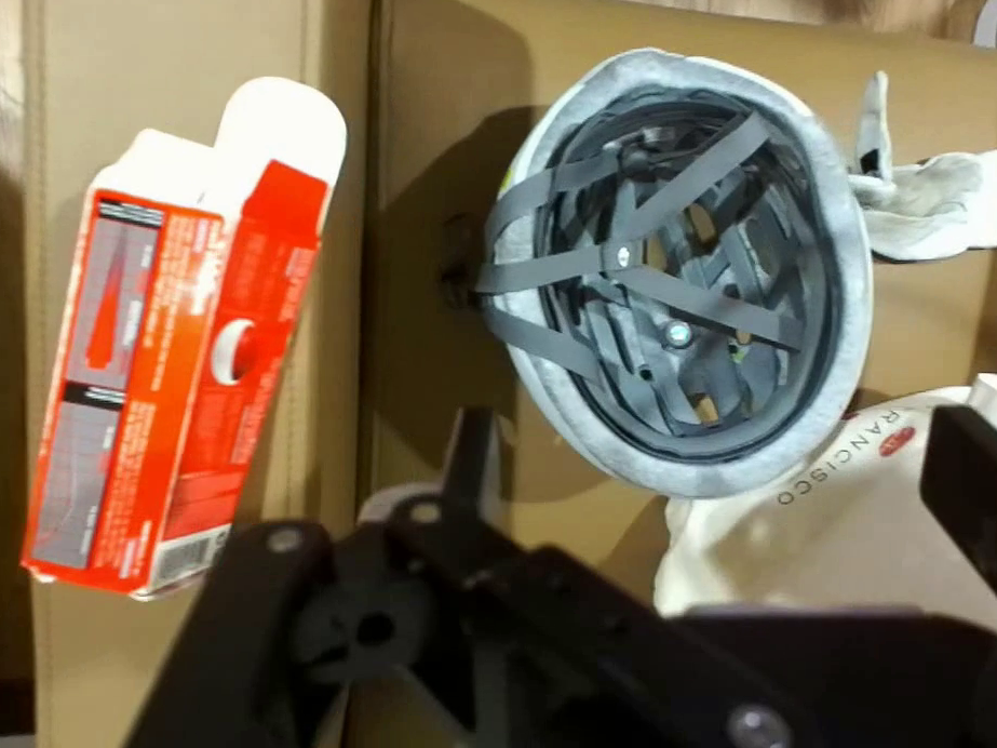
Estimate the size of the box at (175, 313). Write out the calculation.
Actual size ≈ 18.0 cm
Edges: (100, 588), (238, 90)
Apparent size = √((238 - 100)² + (588 - 90)²) = 517 px
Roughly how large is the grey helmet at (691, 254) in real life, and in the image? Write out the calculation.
Actual size ≈ 23.0 cm
Edges: (601, 468), (766, 79)
Apparent size = √((766 - 601)² + (468 - 79)²) = 423 px
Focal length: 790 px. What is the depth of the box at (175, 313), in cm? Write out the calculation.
Depth = focal length · actual size / apparent size = 790 · 18.0 / 517 = 27.5 cm
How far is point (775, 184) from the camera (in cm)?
46.1
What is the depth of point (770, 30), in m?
0.594
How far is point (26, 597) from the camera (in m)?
0.968
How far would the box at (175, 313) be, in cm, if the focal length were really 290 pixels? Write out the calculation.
Depth = focal length · actual size / apparent size = 290 · 18.0 / 517 = 10.1 cm
